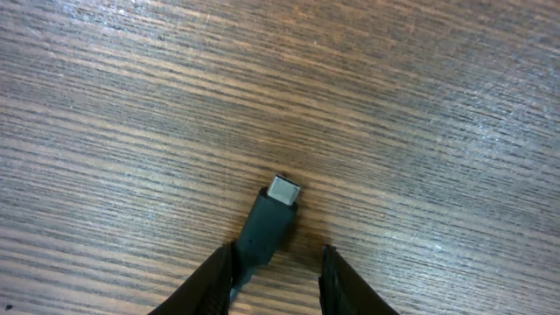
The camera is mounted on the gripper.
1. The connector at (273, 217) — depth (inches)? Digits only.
3.3
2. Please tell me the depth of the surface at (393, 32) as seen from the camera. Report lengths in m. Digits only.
0.069
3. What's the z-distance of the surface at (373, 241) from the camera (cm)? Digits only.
9.2
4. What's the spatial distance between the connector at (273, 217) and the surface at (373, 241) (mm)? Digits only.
34
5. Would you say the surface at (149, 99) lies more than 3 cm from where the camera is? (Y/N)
Y.
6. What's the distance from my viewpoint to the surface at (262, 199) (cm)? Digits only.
8.4
